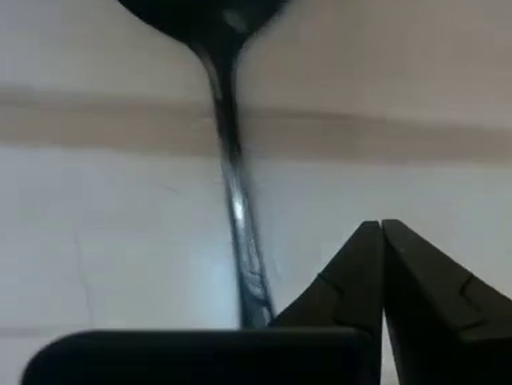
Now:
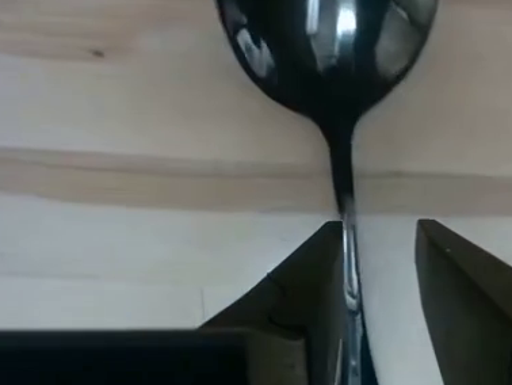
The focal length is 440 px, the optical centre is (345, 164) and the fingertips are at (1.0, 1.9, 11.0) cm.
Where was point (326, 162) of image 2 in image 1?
[207, 99]
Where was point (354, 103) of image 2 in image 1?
[234, 31]
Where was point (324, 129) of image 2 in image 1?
[203, 60]
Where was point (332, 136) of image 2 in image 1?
[213, 70]
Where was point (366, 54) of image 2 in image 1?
out of view
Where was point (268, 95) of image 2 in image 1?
[134, 14]
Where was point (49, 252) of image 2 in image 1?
out of view
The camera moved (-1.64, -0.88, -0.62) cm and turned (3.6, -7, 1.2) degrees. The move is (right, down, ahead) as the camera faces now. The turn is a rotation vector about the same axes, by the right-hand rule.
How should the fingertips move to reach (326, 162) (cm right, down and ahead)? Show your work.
Match in image 1: (207, 99)
Lens distortion: small
Without the rotation = (207, 99) rotated by (-3.6, 7, -1.2) degrees = (264, 131)
Parallax in x = 264 - 326 = -62 px
Pixels from centre = 264 - 345 = -81 px
Depth = (focal length × move right - pixels from centre × move ahead) / parallax = (440 × (-1.64) - (-81) × (-0.62)) / (-62) = (-721.6 - 50.22) / (-62) = -771.82 / (-62) = 12.4 cm
Right of the camera = (x - centre x) × depth / focal length = (326 - 345) × 12.4 / 440 = -0.5 cm
Down from the camera = (y - centre y) × depth / focal length = (162 - 164) × 12.4 / 440 = -0.1 cm
From the fingertips = (right, down, depth) - fingertips = (-0.5, -0.1, 12.4) - (1.0, 1.9, 11.0) = (-1.5, -2.0, 1.4) cm
Between the fingers? no
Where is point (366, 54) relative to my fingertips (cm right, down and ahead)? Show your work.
Match in image 1: out of view, so can't triangulate
Estimated depth ≈ 9.5 cm
Right of the camera = (x - centre x) × depth / focal length = (366 - 345) × 9.5 / 440 = 0.5 cm
Down from the camera = (y - centre y) × depth / focal length = (54 - 164) × 9.5 / 440 = -2.4 cm
From the fingertips = (right, down, depth) - fingertips = (0.5, -2.4, 9.5) - (1.0, 1.9, 11.0) = (-0.5, -4.3, -1.5) cm
Between the fingers? no
